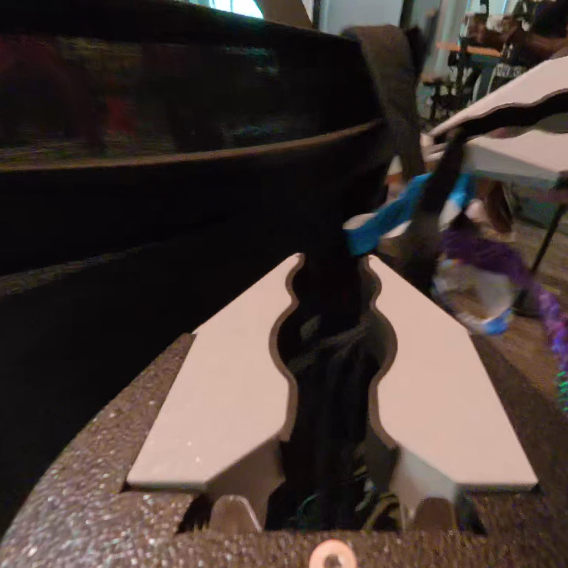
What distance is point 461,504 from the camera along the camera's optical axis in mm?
58

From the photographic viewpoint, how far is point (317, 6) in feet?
2.621

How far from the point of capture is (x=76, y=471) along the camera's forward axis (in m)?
0.069

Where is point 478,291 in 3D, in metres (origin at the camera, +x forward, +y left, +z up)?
(0.224, -0.121, -0.004)

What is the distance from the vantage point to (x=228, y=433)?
7.2 cm

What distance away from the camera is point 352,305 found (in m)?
0.292

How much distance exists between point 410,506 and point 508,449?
2.2 centimetres

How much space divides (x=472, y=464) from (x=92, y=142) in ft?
0.661

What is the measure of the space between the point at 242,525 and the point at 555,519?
4.7cm

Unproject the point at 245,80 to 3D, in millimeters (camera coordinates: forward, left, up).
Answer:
(245, 21, 123)

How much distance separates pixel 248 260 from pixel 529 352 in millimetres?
1757

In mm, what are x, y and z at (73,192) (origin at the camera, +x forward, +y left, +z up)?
(170, 82, 36)

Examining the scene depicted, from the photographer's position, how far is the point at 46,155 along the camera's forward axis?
0.183 meters

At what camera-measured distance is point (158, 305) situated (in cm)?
24.0

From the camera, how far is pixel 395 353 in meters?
0.088

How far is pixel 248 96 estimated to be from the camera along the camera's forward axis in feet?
0.826

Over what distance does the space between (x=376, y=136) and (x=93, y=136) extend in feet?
0.593
